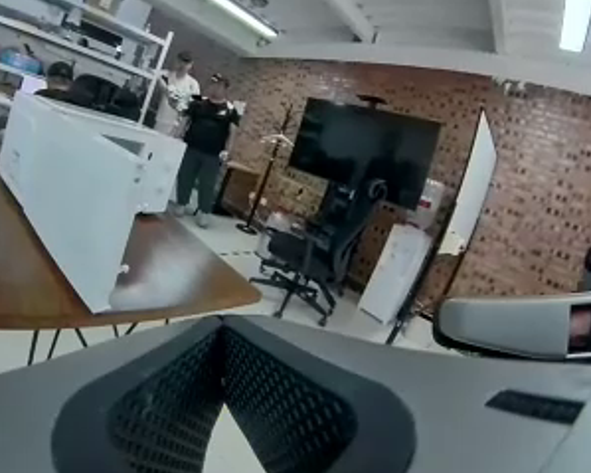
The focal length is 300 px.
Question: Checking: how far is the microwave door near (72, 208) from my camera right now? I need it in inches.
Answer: 15.8 inches

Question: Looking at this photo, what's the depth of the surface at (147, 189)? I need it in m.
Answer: 0.808 metres

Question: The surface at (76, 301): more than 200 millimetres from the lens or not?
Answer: yes

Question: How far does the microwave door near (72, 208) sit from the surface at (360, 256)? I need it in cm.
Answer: 306.7 centimetres

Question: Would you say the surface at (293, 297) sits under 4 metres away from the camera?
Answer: yes

